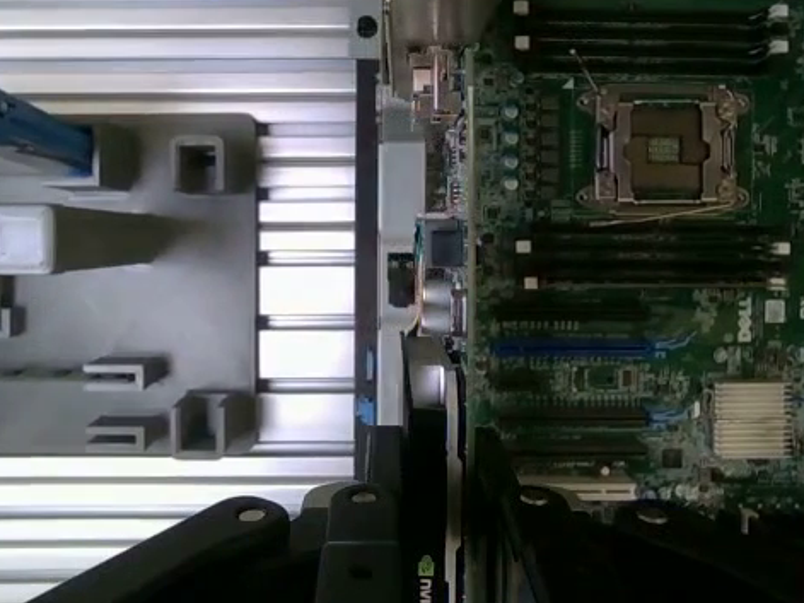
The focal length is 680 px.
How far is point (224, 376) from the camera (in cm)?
41.2
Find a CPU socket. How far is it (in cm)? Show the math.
Pixel: (664, 139)
Edges: (596, 148), (734, 148)
Size in pixels = 734 - 596 = 138 px
Actual size ~ 8.1 cm
Distance from the camera = focal length * actual size / size in pixels = 680 * 8.1 / 138 = 39.9 cm
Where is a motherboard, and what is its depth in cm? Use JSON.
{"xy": [676, 169], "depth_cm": 39.1}
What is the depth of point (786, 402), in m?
0.392
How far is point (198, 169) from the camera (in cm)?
39.1
